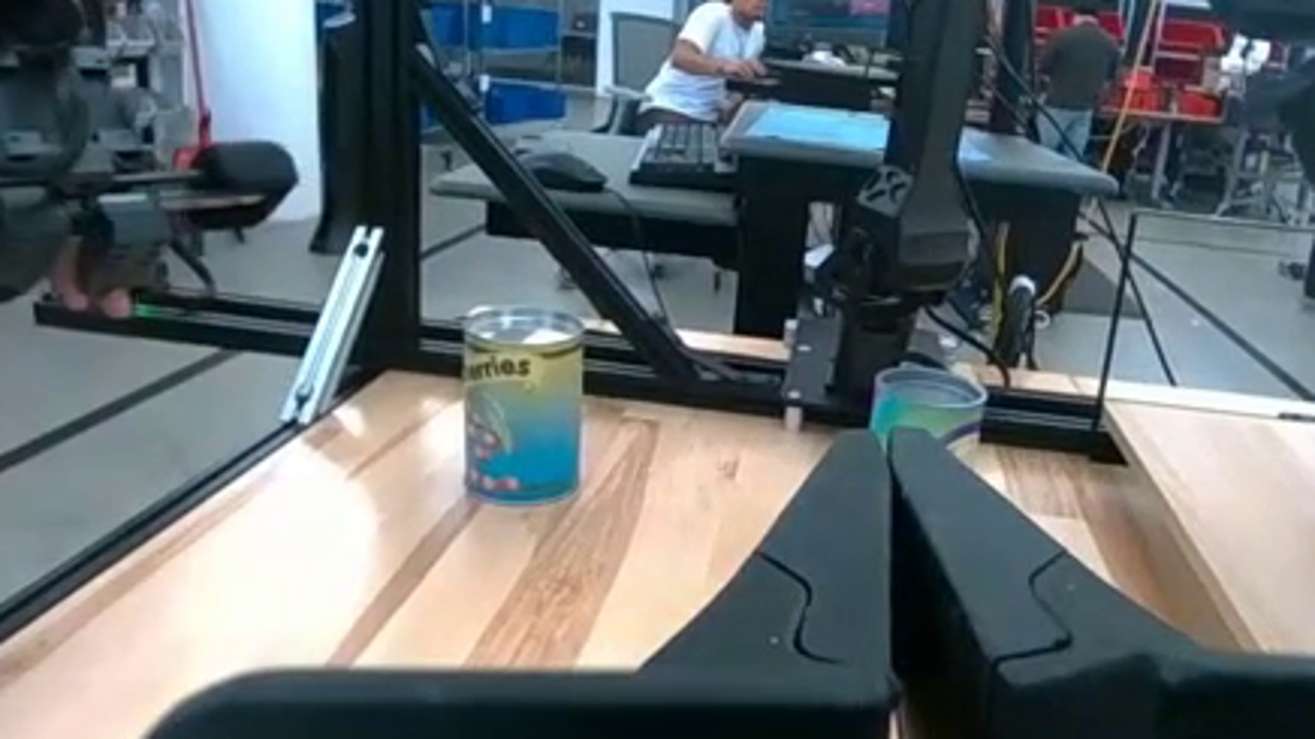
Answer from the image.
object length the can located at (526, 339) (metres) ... 0.11
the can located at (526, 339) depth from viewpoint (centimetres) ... 55
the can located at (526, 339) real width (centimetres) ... 7
